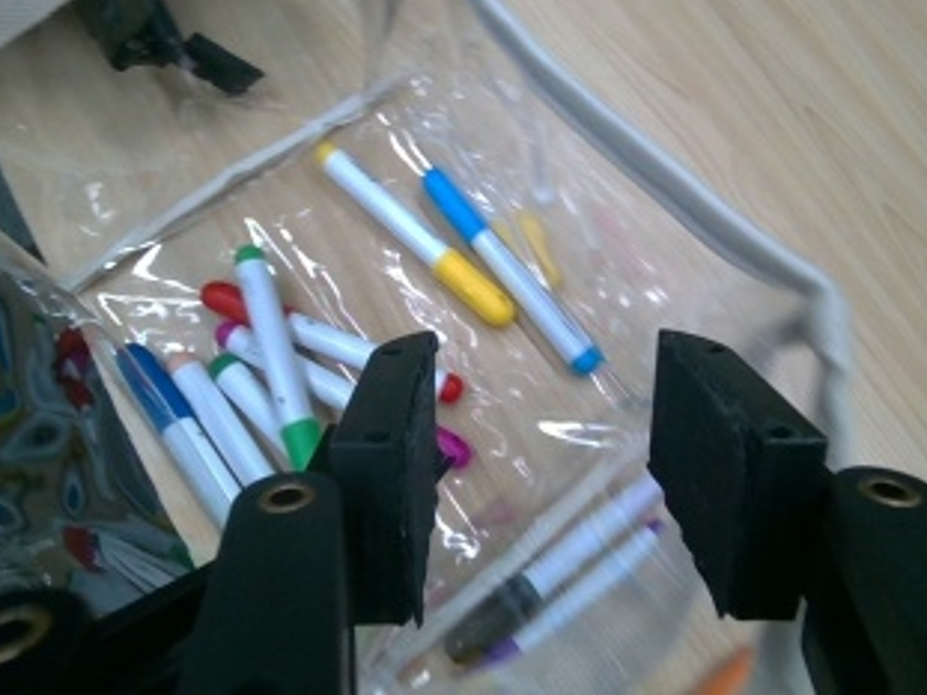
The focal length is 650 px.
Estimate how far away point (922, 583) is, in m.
0.05
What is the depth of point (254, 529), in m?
0.06
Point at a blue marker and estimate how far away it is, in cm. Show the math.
Location: (567, 338)
Endpoints: (426, 173), (593, 367)
Size in pixels = √((593 − 426)² + (367 − 173)²) = 256 px
True size ≈ 13.3 cm
Distance from the camera = focal length × true size ÷ size in pixels = 650 × 13.3 ÷ 256 = 33.8 cm
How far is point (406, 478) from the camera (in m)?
0.07
